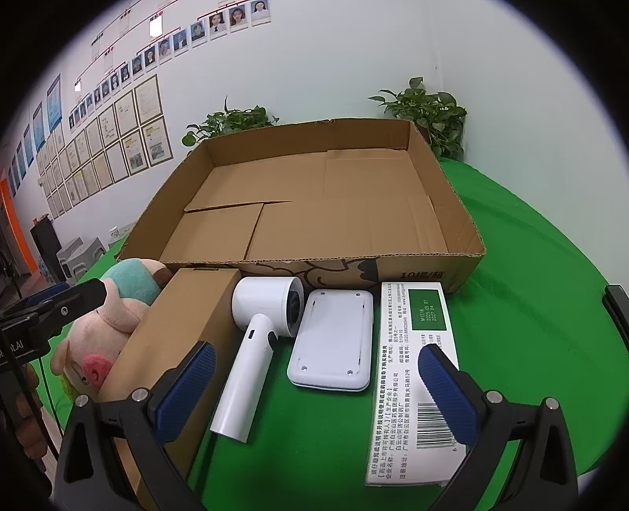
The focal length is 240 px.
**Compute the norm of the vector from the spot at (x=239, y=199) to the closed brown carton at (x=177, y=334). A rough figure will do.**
Approx. 30 cm.

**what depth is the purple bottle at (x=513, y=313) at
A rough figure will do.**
I don't see any purple bottle in this image.

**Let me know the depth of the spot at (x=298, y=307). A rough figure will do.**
Approx. 24 cm.

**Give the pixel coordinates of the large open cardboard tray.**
(x=464, y=236)

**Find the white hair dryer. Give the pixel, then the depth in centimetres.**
(x=260, y=338), 19 cm

